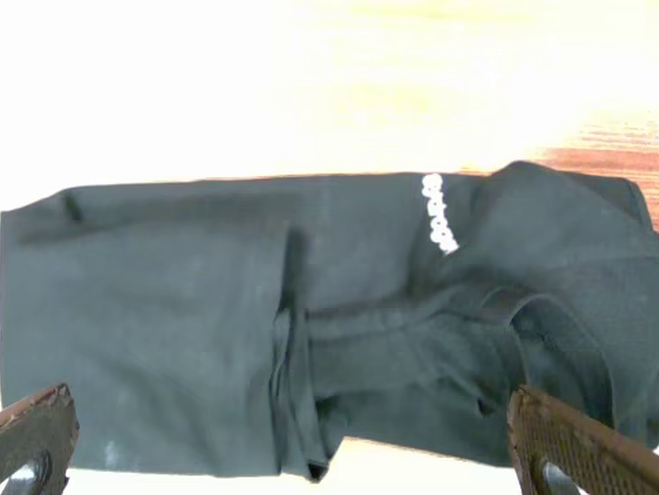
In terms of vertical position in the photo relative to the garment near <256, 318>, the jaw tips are further down.
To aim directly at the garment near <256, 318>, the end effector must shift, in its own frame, down.
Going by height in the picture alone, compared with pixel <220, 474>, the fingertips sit higher.
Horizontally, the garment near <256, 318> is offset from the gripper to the left.
